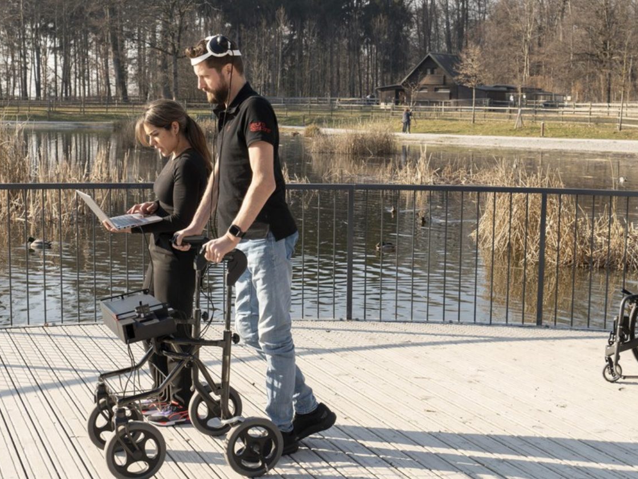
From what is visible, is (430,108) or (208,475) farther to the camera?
(430,108)

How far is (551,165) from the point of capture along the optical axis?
99.1 feet

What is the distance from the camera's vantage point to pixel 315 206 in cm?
1779

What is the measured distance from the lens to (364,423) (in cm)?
437

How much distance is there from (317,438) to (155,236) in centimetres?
115

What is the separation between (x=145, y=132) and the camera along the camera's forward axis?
4229 mm

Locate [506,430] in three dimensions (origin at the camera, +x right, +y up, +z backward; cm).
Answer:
(86, -87, -427)

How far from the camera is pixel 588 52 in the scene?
61874 millimetres

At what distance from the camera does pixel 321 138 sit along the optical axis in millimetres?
35131

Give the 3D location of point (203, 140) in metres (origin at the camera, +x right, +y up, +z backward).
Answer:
(-0.53, 0.45, -4.28)

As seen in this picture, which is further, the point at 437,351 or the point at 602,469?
the point at 437,351

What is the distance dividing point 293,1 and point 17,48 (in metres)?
29.8

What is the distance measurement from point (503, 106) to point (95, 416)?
57776 mm

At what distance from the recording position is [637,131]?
42.3m

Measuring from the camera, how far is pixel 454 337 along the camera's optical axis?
6127mm

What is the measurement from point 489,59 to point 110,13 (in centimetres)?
3005

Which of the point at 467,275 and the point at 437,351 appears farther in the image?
the point at 467,275

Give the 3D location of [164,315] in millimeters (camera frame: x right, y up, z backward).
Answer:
(-608, -299, -3704)

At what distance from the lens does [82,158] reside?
25.7 meters

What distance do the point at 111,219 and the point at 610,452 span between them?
2.34 m

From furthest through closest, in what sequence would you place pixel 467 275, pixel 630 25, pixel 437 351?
1. pixel 630 25
2. pixel 467 275
3. pixel 437 351

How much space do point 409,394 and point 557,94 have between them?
214 feet

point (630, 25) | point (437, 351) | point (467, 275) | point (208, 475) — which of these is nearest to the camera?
point (208, 475)
